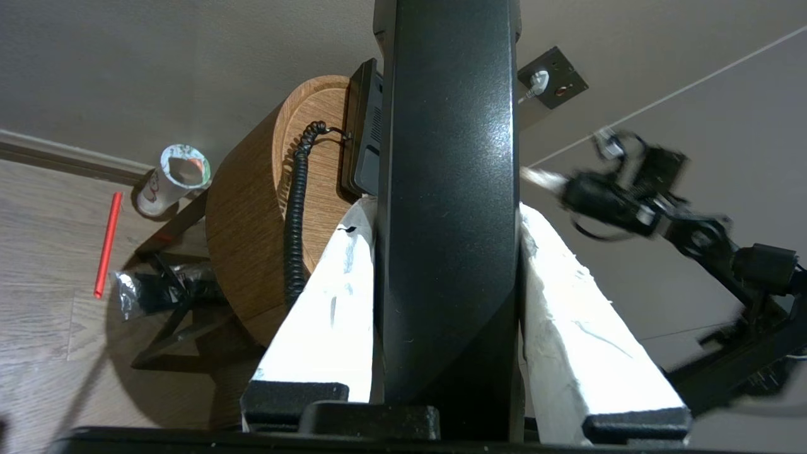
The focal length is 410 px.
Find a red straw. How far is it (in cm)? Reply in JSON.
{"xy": [106, 243], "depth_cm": 82.3}
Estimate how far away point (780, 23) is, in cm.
79.3
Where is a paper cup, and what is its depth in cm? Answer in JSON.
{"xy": [174, 180], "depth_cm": 79.9}
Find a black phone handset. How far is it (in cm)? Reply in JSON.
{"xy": [448, 157], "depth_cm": 9.5}
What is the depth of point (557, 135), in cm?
104.7
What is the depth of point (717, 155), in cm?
87.1
